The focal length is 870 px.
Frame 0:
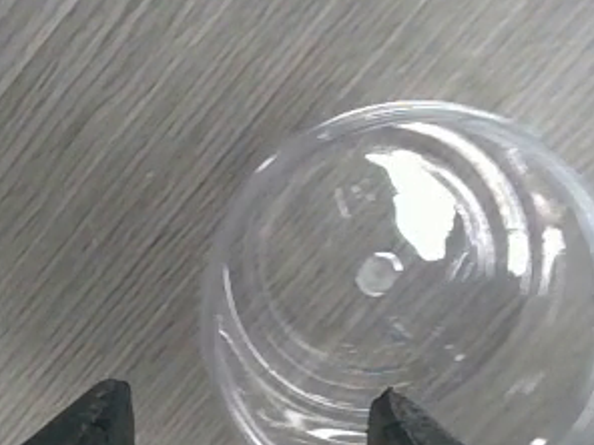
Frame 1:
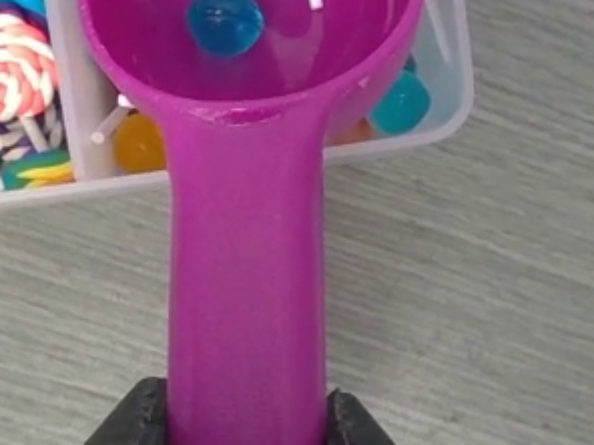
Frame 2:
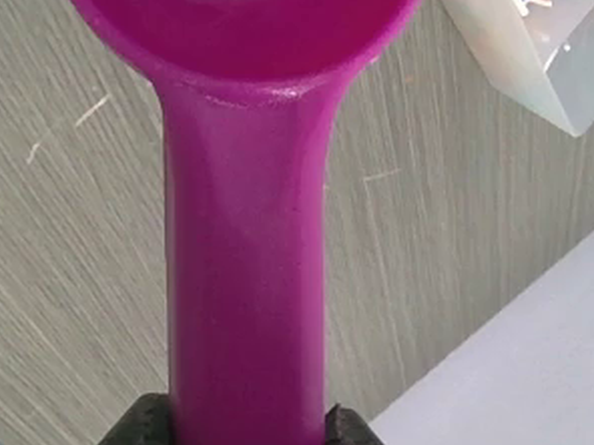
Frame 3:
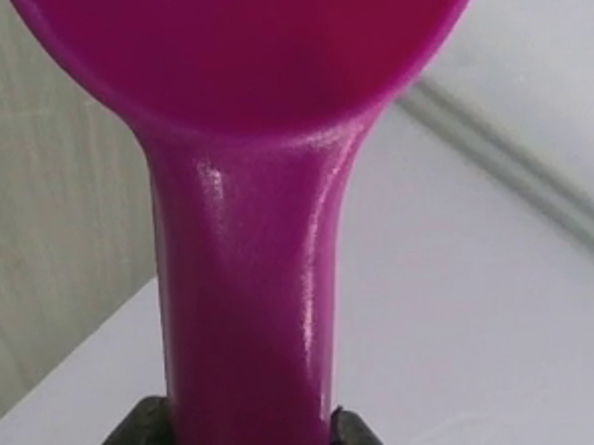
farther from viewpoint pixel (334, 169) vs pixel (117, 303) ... Pixel (117, 303).
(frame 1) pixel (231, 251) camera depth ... 123 millimeters.
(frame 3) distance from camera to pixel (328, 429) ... 116 millimeters.
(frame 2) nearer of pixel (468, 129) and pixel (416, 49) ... Pixel (416, 49).
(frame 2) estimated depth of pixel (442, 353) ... 650 millimeters.
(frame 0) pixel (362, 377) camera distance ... 224 millimeters.
